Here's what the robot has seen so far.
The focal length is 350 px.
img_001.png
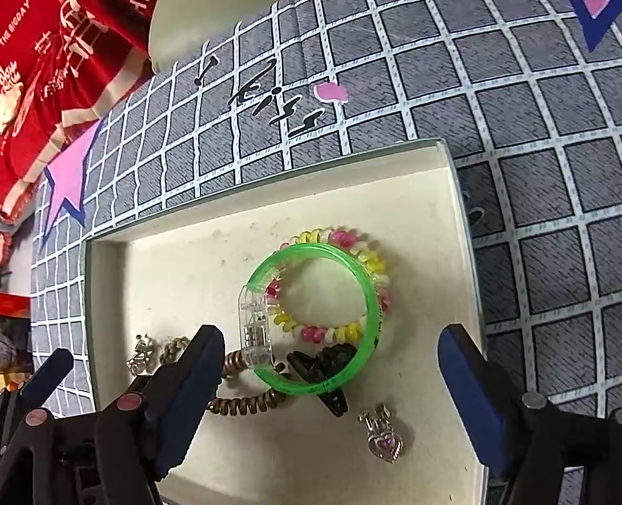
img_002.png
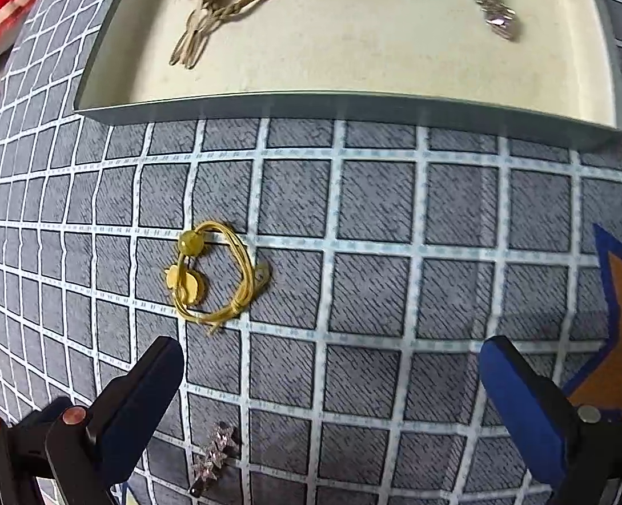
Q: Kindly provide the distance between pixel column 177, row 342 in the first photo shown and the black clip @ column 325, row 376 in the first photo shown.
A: Looks like 12.0cm.
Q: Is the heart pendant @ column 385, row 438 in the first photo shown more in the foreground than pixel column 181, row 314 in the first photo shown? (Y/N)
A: Y
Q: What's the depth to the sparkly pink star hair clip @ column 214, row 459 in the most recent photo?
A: Close to 17.0cm.
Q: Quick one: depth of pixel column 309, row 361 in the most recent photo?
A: The depth is 16.1cm.
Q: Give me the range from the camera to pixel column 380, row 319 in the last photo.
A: Approximately 15.3cm.
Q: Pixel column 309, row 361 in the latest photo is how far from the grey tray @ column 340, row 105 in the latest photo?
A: 11.6cm
